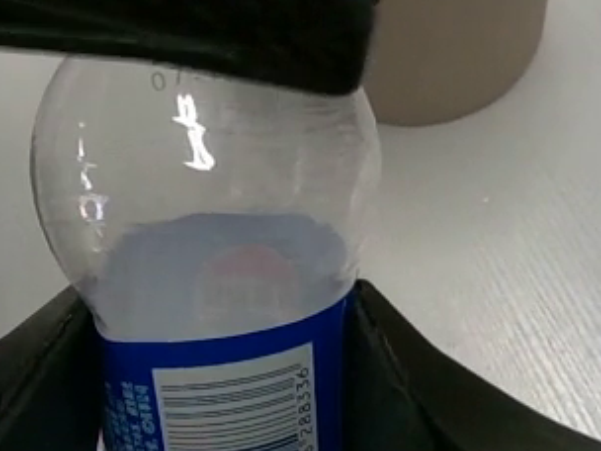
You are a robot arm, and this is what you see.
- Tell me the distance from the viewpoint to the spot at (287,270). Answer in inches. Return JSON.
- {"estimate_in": 4.7}
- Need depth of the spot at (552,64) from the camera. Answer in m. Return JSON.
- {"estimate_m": 0.494}
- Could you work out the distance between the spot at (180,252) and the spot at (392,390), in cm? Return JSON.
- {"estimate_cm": 3.9}
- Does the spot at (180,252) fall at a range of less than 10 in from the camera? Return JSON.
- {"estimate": true}
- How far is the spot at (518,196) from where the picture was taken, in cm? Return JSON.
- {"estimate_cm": 46.5}
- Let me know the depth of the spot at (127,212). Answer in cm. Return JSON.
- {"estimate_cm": 11.7}
